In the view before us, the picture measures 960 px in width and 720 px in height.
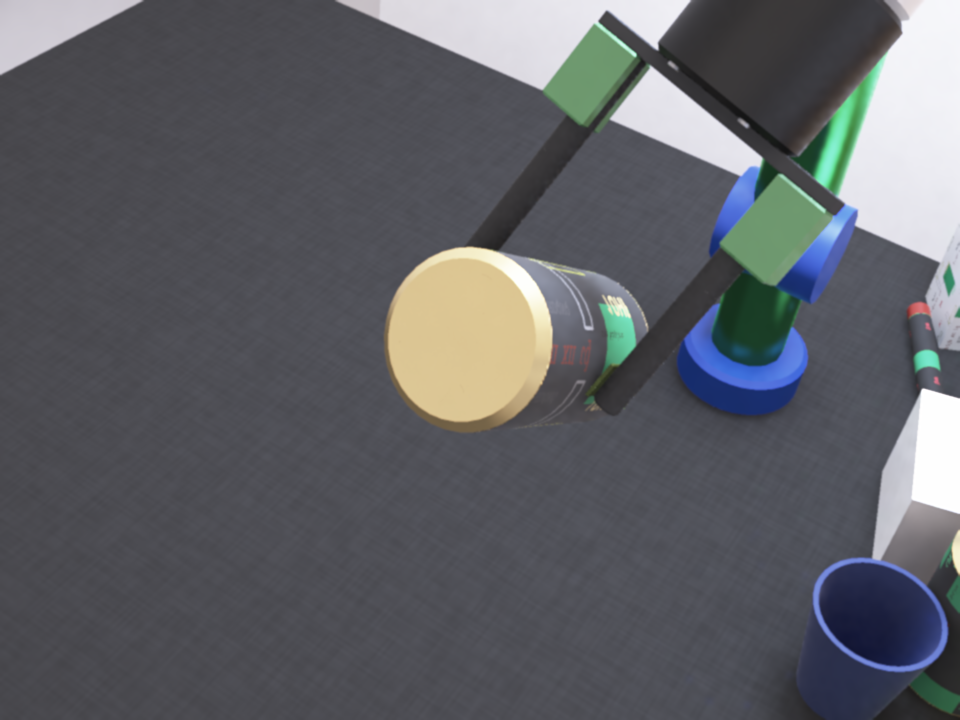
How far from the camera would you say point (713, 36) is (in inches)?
17.40

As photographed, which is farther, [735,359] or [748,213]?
[735,359]

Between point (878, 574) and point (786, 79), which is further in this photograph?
point (878, 574)

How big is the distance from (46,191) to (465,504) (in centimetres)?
46.3

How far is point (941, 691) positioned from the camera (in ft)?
2.51

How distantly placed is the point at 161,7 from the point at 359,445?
613 mm

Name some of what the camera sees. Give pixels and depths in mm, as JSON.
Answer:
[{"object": "marker", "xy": [924, 349], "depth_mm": 989}, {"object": "can", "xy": [505, 340], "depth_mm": 443}]

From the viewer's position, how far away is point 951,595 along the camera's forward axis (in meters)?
0.73

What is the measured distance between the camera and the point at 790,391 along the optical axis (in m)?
0.94

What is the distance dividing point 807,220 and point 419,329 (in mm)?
143

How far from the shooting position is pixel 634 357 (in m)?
0.48

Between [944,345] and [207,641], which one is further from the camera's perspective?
[944,345]

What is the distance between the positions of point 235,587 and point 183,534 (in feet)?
0.18

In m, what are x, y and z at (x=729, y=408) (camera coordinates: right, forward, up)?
(0.183, 0.936, -0.036)

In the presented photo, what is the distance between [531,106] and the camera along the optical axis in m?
1.21

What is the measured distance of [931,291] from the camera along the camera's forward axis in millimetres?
1050

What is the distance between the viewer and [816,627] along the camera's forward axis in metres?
0.73

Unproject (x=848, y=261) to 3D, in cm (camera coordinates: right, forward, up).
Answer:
(31.5, 108.7, 8.4)
